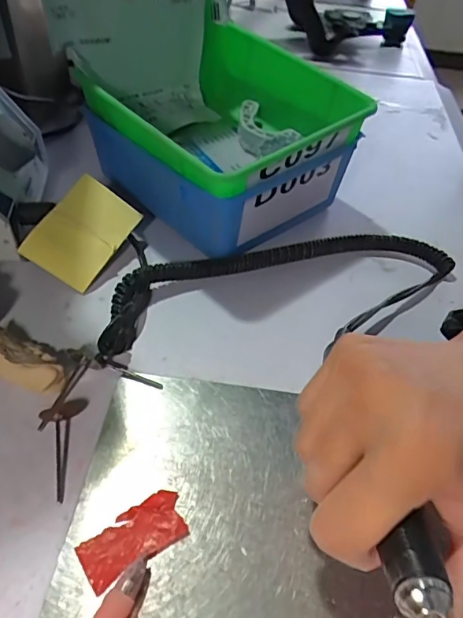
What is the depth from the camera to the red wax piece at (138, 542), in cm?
21.9
